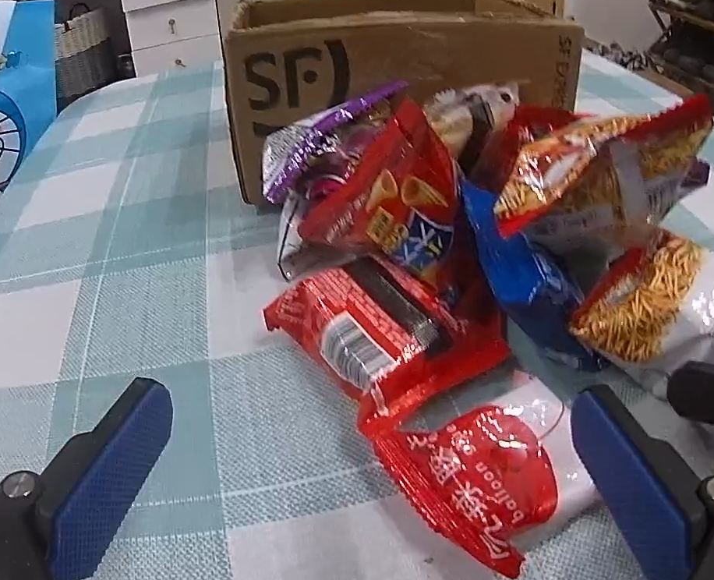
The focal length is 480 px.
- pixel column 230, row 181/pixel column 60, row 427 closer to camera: pixel column 60, row 427
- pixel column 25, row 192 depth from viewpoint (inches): 16.7
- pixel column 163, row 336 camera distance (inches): 10.8
